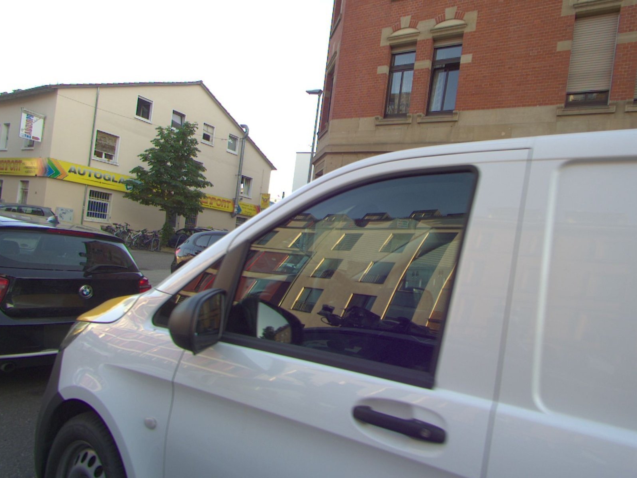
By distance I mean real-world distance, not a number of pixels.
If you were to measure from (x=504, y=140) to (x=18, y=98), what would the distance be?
31244mm

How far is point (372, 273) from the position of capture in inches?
110

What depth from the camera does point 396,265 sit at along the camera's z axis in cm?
264

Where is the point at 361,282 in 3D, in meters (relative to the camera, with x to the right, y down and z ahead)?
(0.32, 0.30, 2.81)

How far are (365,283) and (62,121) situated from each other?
25.8 meters

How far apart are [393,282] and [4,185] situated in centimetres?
3076

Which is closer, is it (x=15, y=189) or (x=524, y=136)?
(x=524, y=136)

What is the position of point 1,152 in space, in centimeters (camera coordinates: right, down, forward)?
(-2011, -526, 2656)

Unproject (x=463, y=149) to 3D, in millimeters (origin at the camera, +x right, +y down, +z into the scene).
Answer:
(434, -253, 1143)

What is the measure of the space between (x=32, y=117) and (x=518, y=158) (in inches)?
1093

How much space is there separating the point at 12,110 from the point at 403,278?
104ft

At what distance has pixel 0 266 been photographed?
122 inches

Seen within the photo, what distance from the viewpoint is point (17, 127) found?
25609mm

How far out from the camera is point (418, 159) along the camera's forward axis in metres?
1.33

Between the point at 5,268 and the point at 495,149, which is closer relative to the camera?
the point at 495,149

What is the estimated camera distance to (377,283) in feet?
8.87

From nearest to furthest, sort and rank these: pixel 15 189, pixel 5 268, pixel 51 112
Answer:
pixel 5 268, pixel 51 112, pixel 15 189

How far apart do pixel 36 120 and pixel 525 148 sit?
91.4 ft

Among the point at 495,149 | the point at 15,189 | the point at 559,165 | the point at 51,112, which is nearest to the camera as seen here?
the point at 559,165

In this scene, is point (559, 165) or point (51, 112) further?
point (51, 112)

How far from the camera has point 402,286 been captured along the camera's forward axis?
2.70 m

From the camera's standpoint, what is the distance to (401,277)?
8.53ft

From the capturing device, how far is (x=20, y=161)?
24.6m
